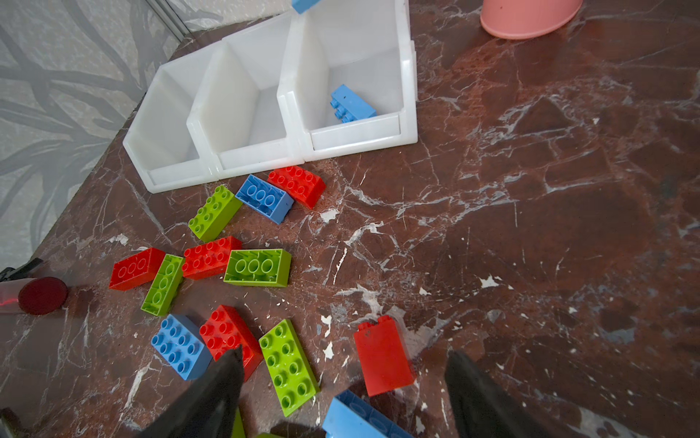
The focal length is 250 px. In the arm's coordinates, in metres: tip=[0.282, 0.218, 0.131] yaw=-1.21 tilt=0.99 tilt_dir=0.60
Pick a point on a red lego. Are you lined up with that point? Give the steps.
Red lego: at (382, 354)
Going straight down, the gripper lands at: (383, 359)
Error right in the image ≈ 0.000 m
Error up in the image ≈ 0.003 m
Image right, in the arm's axes = (cos(yaw), sin(yaw)) = (cos(-1.21), sin(-1.21)) = (0.353, -0.936)
Image up, in the arm's axes = (-sin(yaw), cos(yaw)) = (0.936, 0.353)
Move = error right * image right + error up * image up = 0.000 * (0.353, -0.936) + 0.003 * (0.936, 0.353) = (0.003, 0.001) m
New position = tip + move = (0.282, 0.218) + (0.003, 0.001) = (0.285, 0.219) m
Length of the move = sqrt(0.003^2 + 0.001^2) = 0.003 m
Lined up (within 0.02 m)? 0.003 < 0.02, so yes
